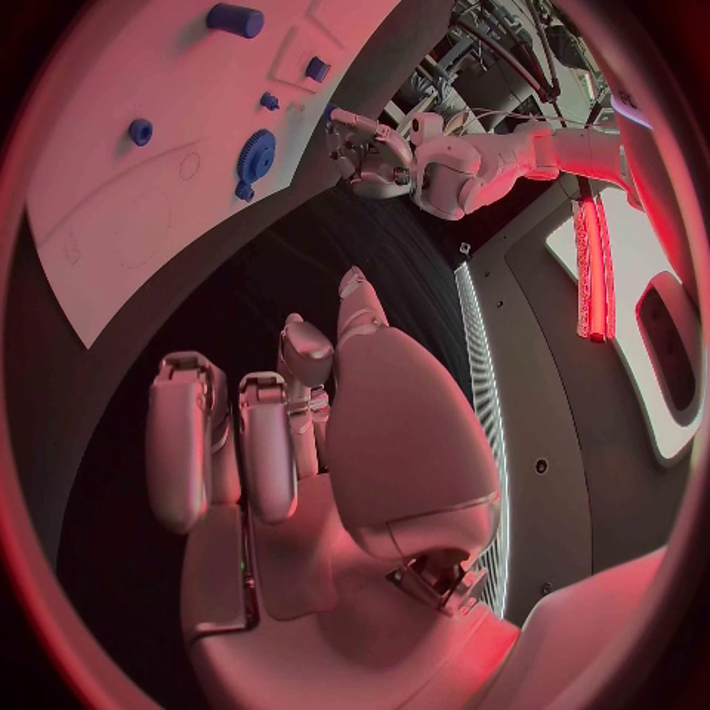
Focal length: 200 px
Q1. Report the depth value at the surface at column 372, row 231. Answer in meters. Round it. Return JSON.
A1. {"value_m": 1.3}

Q2. Can you tell how far the surface at column 503, row 355 is from the camera, in meters? Round it. Return JSON.
A2. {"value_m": 1.4}

Q3. What distance is the surface at column 324, row 182 from the camera at, in meters? Round it. Return JSON.
A3. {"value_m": 0.5}

